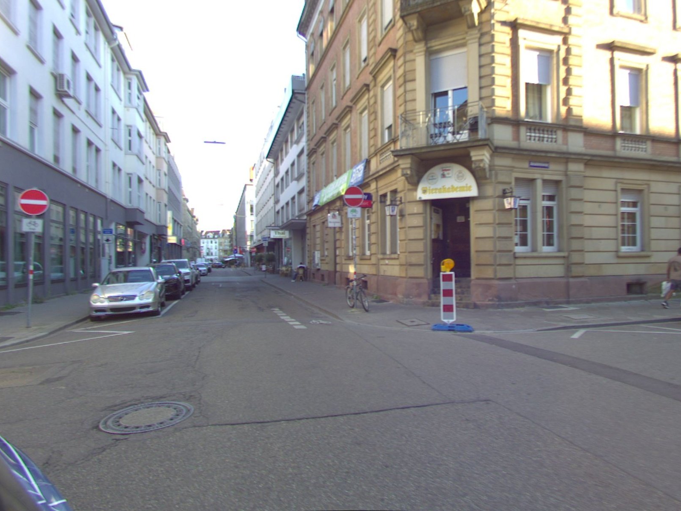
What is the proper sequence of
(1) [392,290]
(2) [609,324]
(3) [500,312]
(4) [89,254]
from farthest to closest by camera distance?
(4) [89,254] → (1) [392,290] → (3) [500,312] → (2) [609,324]

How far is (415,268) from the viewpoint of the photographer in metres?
12.9

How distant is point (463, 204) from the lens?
544 inches

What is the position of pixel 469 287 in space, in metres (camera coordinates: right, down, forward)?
(3.91, 0.94, 12.66)

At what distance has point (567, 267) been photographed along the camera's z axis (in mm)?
12560

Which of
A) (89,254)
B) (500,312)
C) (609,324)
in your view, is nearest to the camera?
(609,324)

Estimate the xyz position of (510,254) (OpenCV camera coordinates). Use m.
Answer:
(4.86, -0.02, 11.85)

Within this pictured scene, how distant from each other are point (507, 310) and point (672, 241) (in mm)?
7154

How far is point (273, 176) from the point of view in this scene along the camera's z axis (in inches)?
1846

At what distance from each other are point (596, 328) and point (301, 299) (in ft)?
35.2

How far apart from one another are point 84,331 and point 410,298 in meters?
8.57

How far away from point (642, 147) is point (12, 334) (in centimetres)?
1818

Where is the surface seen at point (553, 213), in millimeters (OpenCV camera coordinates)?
(8057, -1521, 15646)

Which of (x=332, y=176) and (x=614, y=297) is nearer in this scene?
(x=614, y=297)

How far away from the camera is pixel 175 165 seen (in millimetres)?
65228

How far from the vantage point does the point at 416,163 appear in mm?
12532

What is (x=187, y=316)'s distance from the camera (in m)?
12.2

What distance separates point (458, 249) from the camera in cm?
1398

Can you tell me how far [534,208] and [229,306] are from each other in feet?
33.8

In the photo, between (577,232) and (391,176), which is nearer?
(577,232)

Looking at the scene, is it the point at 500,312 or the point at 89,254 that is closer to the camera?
the point at 500,312

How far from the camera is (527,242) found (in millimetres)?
12500

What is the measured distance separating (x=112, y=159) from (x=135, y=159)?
13.0 feet
